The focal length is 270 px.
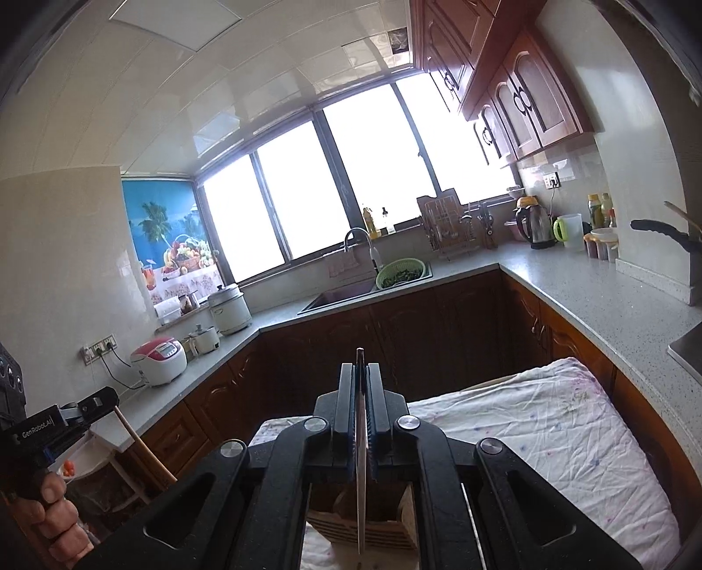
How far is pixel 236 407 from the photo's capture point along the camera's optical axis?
118.6 cm

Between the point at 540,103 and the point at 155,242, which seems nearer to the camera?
the point at 540,103

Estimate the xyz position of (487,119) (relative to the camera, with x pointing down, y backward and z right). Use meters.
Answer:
(-1.001, -1.110, 0.724)

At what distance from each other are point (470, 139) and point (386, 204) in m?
0.786

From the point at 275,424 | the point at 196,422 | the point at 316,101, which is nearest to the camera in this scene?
the point at 275,424

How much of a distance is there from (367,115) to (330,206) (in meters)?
0.745

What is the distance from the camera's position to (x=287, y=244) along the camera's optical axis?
6.683 feet

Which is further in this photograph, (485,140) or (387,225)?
(387,225)

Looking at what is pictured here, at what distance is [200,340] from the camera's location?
4.235 ft

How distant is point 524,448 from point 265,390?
4.760 ft

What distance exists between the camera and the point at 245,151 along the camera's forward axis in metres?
1.830

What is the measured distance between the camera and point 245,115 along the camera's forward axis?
145.1cm

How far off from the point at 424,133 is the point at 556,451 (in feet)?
6.252

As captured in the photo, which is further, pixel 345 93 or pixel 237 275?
pixel 237 275

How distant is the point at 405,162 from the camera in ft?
5.475

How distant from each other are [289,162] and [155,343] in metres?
1.558

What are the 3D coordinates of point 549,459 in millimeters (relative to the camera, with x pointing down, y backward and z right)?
(220, -252, 268)

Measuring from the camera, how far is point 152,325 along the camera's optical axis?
1.292 meters

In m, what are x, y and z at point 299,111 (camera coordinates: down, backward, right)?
(-1.436, -1.649, -0.432)

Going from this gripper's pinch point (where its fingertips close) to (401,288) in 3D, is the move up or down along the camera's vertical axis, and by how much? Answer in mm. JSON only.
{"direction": "up", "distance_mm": 93}

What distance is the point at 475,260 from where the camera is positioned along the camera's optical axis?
1.260m

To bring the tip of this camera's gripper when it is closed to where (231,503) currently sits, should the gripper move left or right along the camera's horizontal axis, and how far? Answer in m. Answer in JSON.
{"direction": "left", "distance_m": 0.032}

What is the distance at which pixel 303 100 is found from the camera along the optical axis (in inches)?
60.54

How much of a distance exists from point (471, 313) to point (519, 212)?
1.812 feet

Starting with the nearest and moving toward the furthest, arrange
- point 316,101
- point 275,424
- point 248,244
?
point 275,424 → point 316,101 → point 248,244

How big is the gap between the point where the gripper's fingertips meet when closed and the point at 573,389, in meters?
0.448

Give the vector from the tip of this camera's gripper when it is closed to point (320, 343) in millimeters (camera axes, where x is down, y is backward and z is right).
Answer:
(200, -1350, -195)
